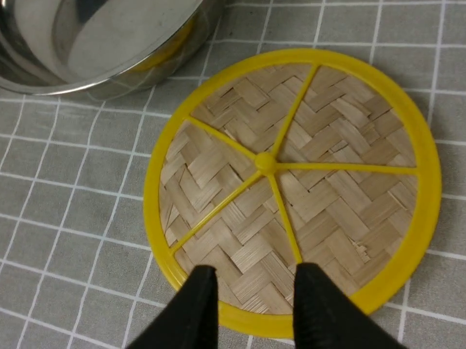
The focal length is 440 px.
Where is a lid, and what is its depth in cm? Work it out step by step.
Pixel: (331, 203)
Opposite edges: (147, 235), (436, 146)
Size in pixels = sqrt((436 - 147)^2 + (235 - 146)^2) = 302 px
Physical size ≈ 22.3 cm
Depth = focal length * physical size / size in pixels = 440 * 22.3 / 302 = 32.5 cm
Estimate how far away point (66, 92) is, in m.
0.348
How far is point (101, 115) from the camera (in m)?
0.425
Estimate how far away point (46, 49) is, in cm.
45.6
